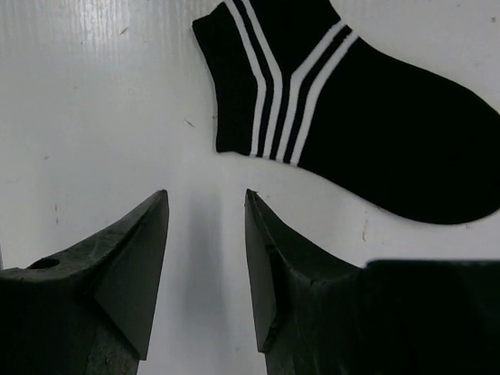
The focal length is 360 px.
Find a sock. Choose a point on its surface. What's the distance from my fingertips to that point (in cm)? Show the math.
Where the fingertips would meet: pixel (205, 200), depth ≈ 14.9 cm
Sock: pixel (355, 122), depth ≈ 19.9 cm
Ahead = object depth − fingertip depth = 19.9 − 14.9 = 5.0 cm
Right of the fingertips ≈ 8.3 cm
Down from the fingertips ≈ -3.8 cm
Distance = √(ahead² + right² + down²) = √(5.0² + 8.3² + (-3.8)²) = 10.4 cm
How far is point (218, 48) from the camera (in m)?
0.187
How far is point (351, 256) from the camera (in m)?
0.218
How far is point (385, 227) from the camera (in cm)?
21.6
